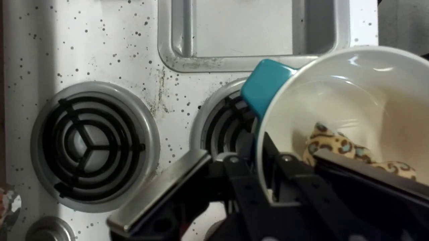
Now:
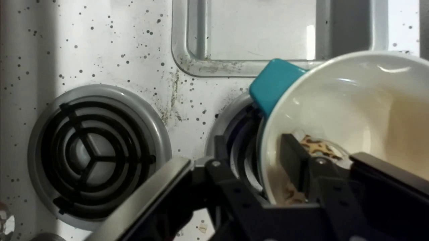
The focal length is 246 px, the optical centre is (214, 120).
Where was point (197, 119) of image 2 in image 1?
[182, 110]
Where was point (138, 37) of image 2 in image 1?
[127, 38]
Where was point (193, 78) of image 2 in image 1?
[177, 74]
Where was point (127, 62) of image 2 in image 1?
[118, 61]
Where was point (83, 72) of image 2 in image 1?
[79, 70]
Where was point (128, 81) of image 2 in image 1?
[120, 77]
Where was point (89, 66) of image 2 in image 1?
[84, 65]
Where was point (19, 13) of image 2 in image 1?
[20, 19]
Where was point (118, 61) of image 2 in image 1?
[110, 60]
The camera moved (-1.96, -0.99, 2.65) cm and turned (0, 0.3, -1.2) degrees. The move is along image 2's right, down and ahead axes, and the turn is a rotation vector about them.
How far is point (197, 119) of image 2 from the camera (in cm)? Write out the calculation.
Match in image 1: (182, 110)
Lens distortion: small
Without the rotation = (182, 110) rotated by (0, -0.3, 1.2) degrees = (181, 109)
Parallax in x = 181 − 197 = -16 px
Pixels from centre = 181 − 214 = -33 px
Depth = (focal length × move right − pixels from centre × move ahead) ÷ parallax = (246 × (-1.96) − (-33) × 2.65) ÷ (-16) = (-482.16 − (-87.45)) ÷ (-16) = -394.71 ÷ (-16) = 24.7 cm
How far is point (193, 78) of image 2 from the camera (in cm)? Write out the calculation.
Match in image 1: (177, 74)
Lens distortion: small
Without the rotation = (177, 74) rotated by (0, -0.3, 1.2) degrees = (177, 73)
Parallax in x = 177 − 193 = -16 px
Pixels from centre = 177 − 214 = -37 px
Depth = (focal length × move right − pixels from centre × move ahead) ÷ parallax = (246 × (-1.96) − (-37) × 2.65) ÷ (-16) = (-482.16 − (-98.05)) ÷ (-16) = -384.11 ÷ (-16) = 24.0 cm
